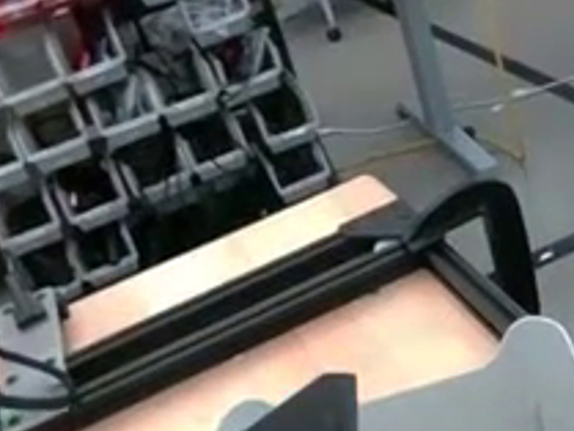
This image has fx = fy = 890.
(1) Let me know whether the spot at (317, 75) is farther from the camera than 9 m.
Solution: Nope.
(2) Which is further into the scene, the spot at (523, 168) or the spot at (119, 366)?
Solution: The spot at (523, 168).
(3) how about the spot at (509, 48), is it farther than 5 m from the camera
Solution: Nope.
